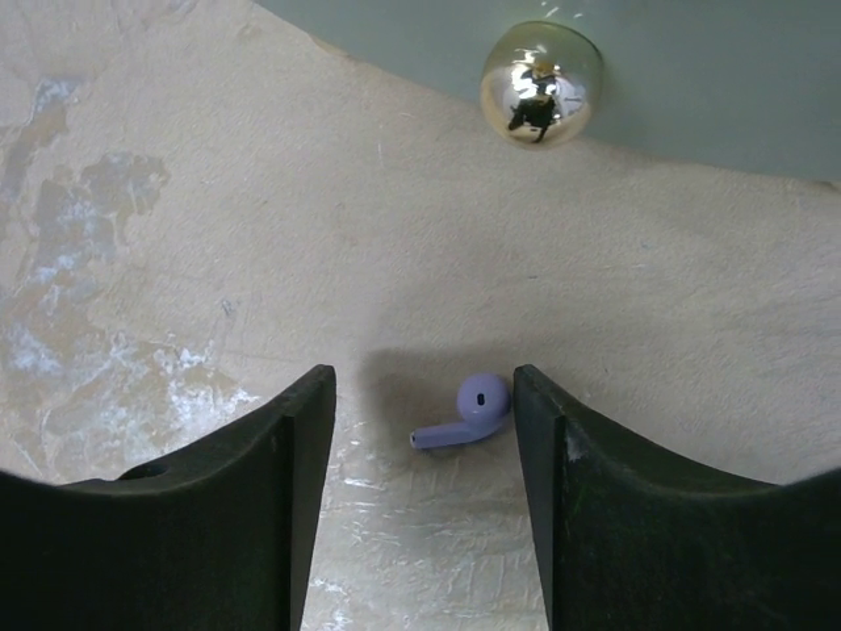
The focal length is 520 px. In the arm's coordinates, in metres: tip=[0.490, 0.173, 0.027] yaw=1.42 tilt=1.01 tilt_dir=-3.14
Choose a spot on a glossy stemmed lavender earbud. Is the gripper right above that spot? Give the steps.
Glossy stemmed lavender earbud: at (472, 406)
Spot straight below the gripper: (433, 377)
Error right in the picture ≈ 0.013 m
Error up in the picture ≈ -0.009 m
Picture right, in the arm's axes = (cos(yaw), sin(yaw)) = (cos(1.42), sin(1.42)) = (0.150, 0.989)
Picture up, in the arm's axes = (-sin(yaw), cos(yaw)) = (-0.989, 0.150)
Move = error right × picture right + error up × picture up = 0.013 × (0.150, 0.989) + (-0.009) × (-0.989, 0.150) = (0.011, 0.012) m
New position = tip + move = (0.490, 0.173) + (0.011, 0.012) = (0.501, 0.185) m
Length of the move = √(0.011² + 0.012²) = 0.016 m
Lined up (within 0.02 m)? 0.016 < 0.02, so yes
